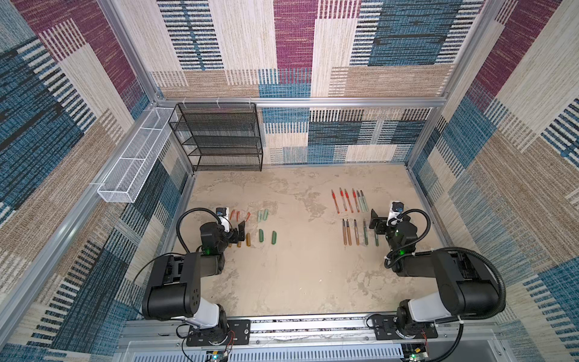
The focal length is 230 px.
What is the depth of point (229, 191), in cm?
114.6
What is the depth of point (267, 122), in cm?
106.9
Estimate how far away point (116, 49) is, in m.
0.752
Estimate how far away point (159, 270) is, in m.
0.480
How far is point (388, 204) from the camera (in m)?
1.073
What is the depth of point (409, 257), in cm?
68.3
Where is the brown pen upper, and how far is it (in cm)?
(356, 234), 96.1 cm
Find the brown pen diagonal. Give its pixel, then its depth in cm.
(344, 226), 99.0 cm
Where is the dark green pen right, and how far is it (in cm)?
(365, 230), 97.6 cm
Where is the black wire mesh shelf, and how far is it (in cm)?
(215, 136), 111.1 cm
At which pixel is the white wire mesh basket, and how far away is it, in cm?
(124, 181), 72.0 cm
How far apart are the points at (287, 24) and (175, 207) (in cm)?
91.5
